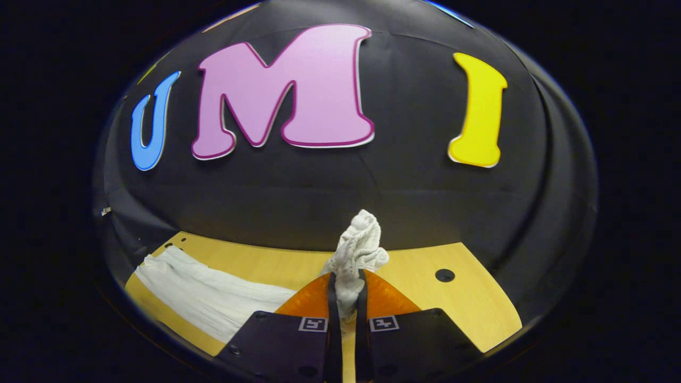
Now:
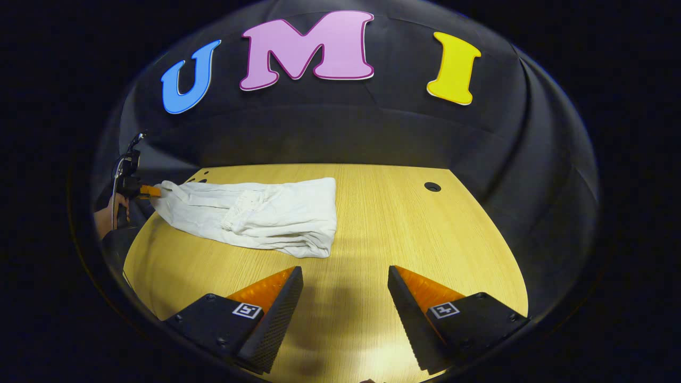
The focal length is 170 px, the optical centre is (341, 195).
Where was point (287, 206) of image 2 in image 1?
hidden
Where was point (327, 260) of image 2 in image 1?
out of view
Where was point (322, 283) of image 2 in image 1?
out of view
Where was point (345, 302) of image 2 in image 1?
out of view
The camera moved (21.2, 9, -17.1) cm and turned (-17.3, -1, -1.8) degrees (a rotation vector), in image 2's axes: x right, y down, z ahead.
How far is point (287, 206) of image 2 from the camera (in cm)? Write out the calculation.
In image 1: hidden, so can't triangulate
Depth by eye: about 37.6 cm
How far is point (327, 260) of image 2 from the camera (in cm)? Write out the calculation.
In image 1: out of view, so can't triangulate
Depth by eye: about 27.9 cm
